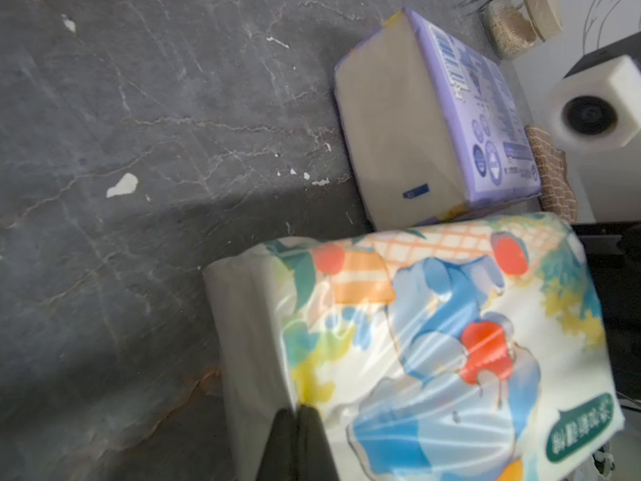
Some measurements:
Please tell me how far I should go up or down in the gripper's frame to center on the elephant tissue pack seen at [430, 331]. Use centimetres.
Up by 0.9 centimetres.
Operator question: is the elephant tissue pack seen at [430, 331] on the right of the gripper?
Yep.
How far forward must the end effector still travel before its fingertips draw level with the elephant tissue pack seen at [430, 331]? Use centimetres.
2.1 centimetres.
